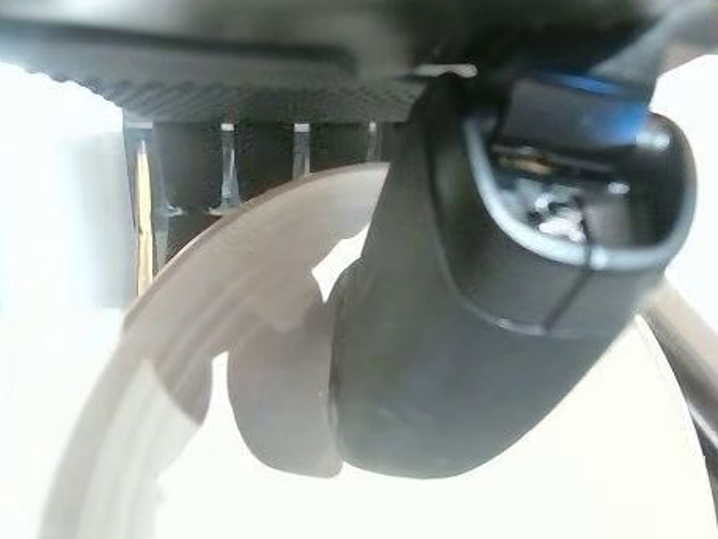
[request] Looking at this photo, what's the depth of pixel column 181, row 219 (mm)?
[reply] 99
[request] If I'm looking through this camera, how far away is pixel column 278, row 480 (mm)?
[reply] 113
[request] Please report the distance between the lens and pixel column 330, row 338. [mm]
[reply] 106
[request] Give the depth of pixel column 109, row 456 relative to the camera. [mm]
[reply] 94
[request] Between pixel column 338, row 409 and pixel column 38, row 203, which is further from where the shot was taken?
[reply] pixel column 38, row 203
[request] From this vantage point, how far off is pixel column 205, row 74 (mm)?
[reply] 59
